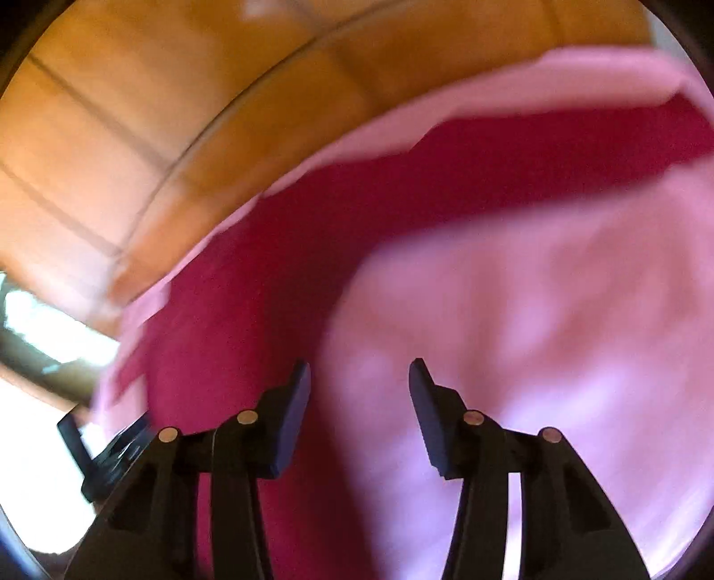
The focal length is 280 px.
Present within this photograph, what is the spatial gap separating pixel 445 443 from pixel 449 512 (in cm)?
7.0

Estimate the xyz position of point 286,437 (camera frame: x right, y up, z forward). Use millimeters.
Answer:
(-23, -45, 79)

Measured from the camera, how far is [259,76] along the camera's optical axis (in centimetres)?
31.4

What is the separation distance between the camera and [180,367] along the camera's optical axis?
0.953 ft

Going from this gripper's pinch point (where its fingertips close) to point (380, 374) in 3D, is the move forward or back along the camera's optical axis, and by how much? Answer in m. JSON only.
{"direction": "forward", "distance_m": 0.028}

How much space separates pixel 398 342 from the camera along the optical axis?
0.16 metres

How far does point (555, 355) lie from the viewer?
0.11 m

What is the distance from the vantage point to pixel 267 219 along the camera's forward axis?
0.33 m

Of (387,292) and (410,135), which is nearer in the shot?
(387,292)

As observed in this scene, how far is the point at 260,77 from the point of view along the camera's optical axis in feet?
1.04

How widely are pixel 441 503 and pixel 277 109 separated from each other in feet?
1.74

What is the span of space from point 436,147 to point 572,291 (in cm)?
18.9

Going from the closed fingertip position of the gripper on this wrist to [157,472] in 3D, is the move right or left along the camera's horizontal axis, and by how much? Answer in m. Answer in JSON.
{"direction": "left", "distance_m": 0.057}

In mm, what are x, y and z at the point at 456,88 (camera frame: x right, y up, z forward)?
(154, 322, 307)

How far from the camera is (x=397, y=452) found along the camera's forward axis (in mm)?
129

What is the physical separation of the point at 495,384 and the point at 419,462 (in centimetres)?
5.5

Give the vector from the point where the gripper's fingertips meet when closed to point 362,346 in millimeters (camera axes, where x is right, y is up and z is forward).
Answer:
(3, 6, 43)

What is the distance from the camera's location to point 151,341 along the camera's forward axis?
40.2 cm

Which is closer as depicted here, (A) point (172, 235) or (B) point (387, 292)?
(B) point (387, 292)

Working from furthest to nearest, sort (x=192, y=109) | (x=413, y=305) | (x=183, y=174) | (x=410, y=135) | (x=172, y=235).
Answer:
(x=172, y=235), (x=183, y=174), (x=192, y=109), (x=410, y=135), (x=413, y=305)

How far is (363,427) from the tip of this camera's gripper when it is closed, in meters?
0.04

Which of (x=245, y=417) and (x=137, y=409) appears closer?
(x=245, y=417)

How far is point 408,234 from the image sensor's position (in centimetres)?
19.4

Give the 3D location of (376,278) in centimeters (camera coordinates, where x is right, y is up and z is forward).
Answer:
(1.4, 1.4, 19.1)

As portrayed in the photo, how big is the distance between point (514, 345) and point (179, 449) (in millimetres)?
148

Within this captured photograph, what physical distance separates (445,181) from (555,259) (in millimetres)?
112

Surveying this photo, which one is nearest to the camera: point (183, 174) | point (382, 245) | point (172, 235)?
point (382, 245)
